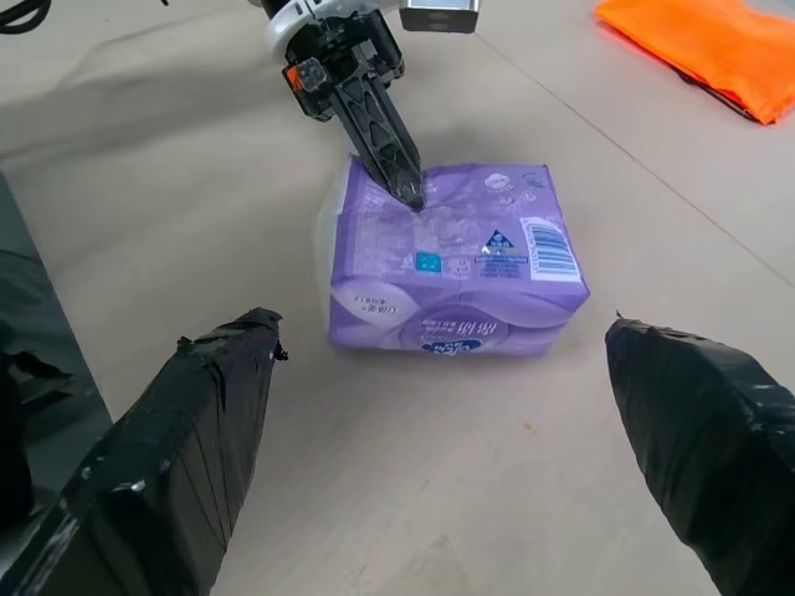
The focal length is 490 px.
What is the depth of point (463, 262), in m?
0.207
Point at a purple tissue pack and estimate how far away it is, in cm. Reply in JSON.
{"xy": [476, 272], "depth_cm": 20.5}
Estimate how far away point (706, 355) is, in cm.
7.3
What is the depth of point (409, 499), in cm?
20.1
